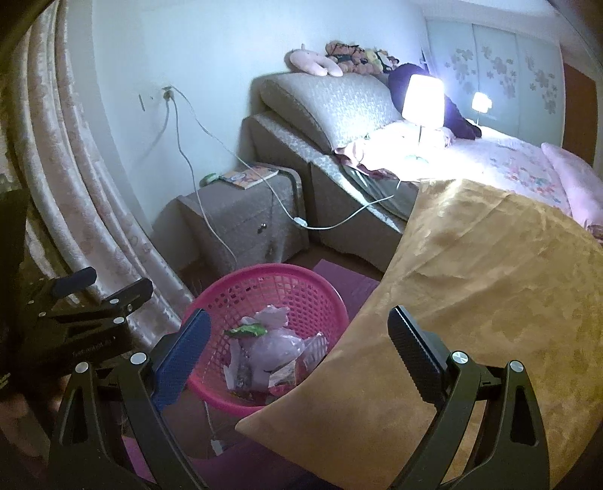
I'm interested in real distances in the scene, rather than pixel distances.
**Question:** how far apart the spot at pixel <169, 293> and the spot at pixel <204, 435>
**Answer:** Around 535 mm.

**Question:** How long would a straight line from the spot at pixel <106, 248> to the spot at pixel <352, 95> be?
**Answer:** Around 1284 mm.

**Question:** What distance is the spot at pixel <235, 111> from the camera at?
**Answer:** Around 987 mm.

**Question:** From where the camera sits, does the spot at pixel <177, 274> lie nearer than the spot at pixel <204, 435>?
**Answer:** No.

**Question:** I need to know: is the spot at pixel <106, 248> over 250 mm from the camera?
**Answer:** Yes.

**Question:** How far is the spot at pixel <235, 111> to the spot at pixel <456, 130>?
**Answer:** Around 1341 mm.

